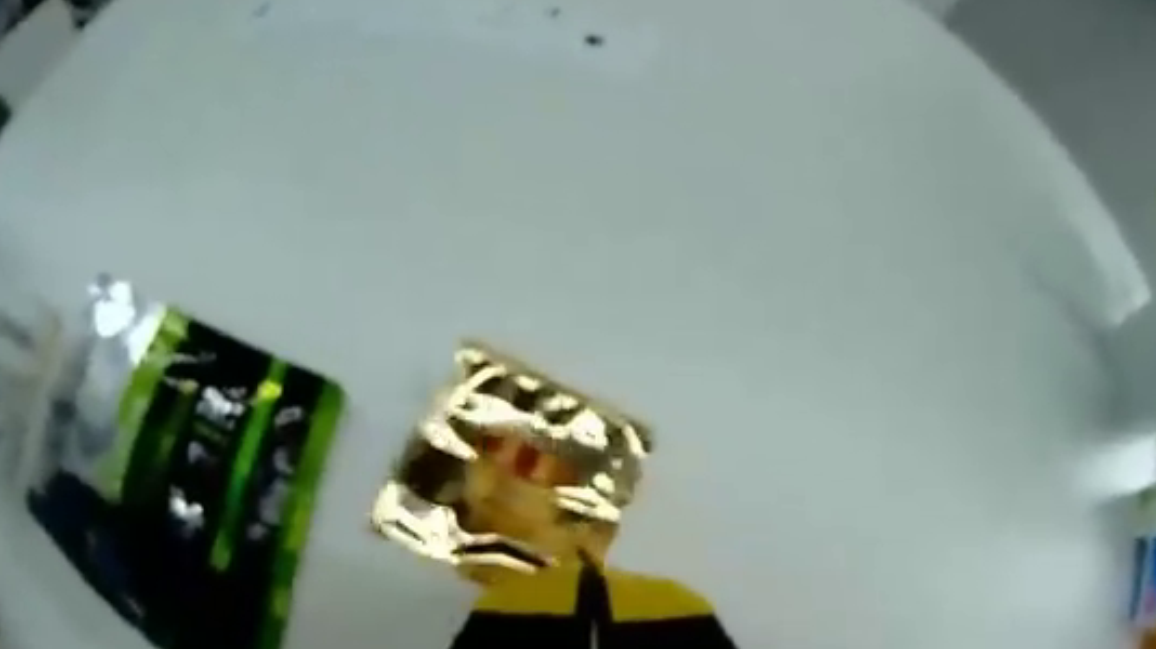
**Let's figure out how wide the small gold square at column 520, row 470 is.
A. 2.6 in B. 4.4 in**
A

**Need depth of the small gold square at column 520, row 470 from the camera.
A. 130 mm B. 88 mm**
A

